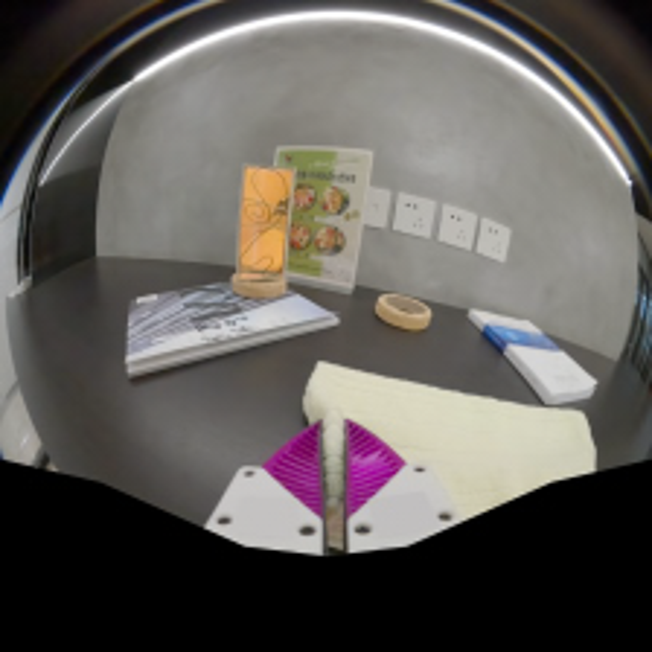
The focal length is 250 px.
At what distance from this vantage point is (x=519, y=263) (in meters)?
0.483

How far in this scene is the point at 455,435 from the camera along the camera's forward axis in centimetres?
19.5

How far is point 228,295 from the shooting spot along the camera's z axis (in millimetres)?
424

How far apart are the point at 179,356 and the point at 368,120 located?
0.592m

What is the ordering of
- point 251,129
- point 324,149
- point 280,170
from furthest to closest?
point 251,129 → point 324,149 → point 280,170

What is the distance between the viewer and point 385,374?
291 mm

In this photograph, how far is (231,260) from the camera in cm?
62.8

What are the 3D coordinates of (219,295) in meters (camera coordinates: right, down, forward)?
(-0.187, -0.053, 0.419)

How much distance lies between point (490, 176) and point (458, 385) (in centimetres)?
49.9

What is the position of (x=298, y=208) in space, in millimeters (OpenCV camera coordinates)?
(-60, -249, 501)

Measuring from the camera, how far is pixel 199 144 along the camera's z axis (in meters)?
0.503

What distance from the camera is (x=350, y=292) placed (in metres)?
0.538

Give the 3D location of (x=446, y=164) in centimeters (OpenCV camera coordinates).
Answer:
(27.1, -36.2, 43.9)

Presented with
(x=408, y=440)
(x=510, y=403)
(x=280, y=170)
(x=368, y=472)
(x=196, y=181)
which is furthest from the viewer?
(x=196, y=181)

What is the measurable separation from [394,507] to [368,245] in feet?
1.783

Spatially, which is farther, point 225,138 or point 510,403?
point 225,138

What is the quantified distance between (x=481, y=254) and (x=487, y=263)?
0.027 metres

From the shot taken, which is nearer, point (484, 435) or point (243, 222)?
point (484, 435)

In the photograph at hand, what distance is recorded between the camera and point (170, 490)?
0.121 meters

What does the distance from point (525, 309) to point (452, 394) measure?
0.489 meters

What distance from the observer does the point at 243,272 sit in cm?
40.6

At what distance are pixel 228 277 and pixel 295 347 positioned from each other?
319mm

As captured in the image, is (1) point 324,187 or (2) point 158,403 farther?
(1) point 324,187
